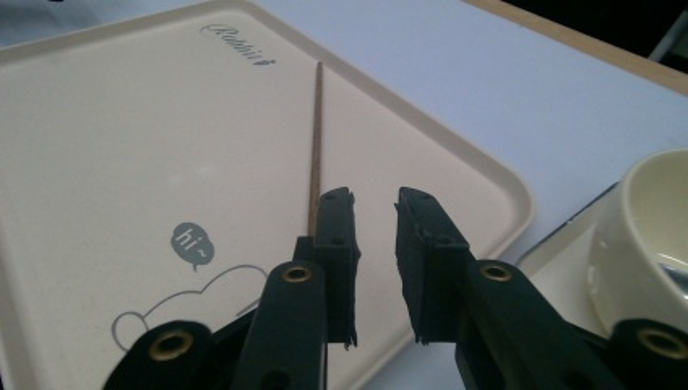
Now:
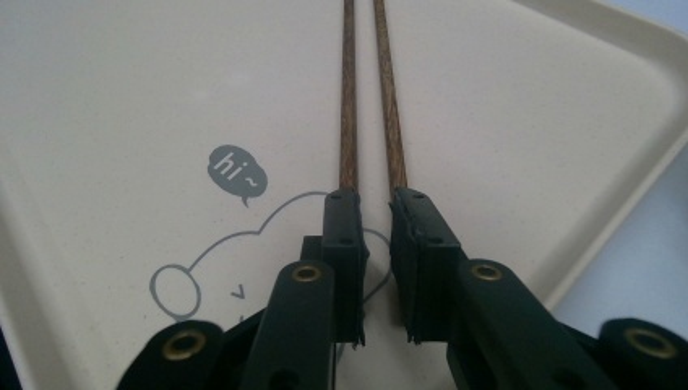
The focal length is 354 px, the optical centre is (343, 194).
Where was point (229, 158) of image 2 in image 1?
[188, 233]
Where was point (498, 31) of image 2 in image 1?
[404, 154]
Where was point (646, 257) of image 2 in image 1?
hidden
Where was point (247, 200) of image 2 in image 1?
[196, 267]
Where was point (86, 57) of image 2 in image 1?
[89, 138]
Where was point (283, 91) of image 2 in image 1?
[238, 184]
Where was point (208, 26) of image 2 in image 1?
[190, 124]
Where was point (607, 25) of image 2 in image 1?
[476, 160]
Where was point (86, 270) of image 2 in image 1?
[63, 311]
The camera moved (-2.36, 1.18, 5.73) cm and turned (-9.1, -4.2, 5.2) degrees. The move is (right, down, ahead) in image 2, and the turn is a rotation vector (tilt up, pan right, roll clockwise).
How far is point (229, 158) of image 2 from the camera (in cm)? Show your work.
In image 1: (188, 233)
Lens distortion: small
With the camera's turn undone = (188, 233) rotated by (9.1, 4.2, -5.2) degrees = (221, 189)
Parallax in y = 189 - 158 = 31 px
Pixels from centre = 189 - 194 = -5 px
Depth = (focal length * move down - pixels from centre * move ahead) / parallax = (354 * 1.18 - (-5) * 5.73) / 31 = (417.72 - (-28.65)) / 31 = 446.37 / 31 = 14.4 cm
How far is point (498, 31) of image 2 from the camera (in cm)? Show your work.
In image 1: (404, 154)
Lens distortion: small
With the camera's turn undone = (404, 154) rotated by (9.1, 4.2, -5.2) degrees = (427, 88)
Parallax in x = 427 - 498 = -71 px
Pixels from centre = 427 - 343 = 84 px
Depth = (focal length * move right - pixels from centre * move ahead) / parallax = (354 * (-2.36) - 84 * 5.73) / (-71) = (-835.44 - 481.32) / (-71) = -1316.76 / (-71) = 18.5 cm
